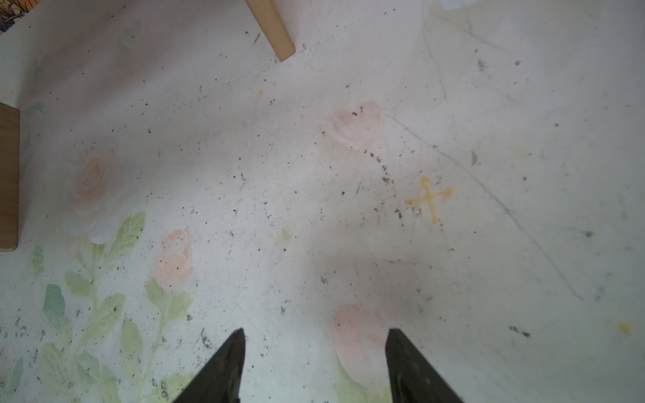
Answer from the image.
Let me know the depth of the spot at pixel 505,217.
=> About 120 millimetres
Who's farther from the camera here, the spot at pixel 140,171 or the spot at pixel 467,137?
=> The spot at pixel 140,171
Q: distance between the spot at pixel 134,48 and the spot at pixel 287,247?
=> About 284 millimetres
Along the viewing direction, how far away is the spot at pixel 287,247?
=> About 158 millimetres
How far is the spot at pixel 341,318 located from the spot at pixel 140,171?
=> About 224 millimetres
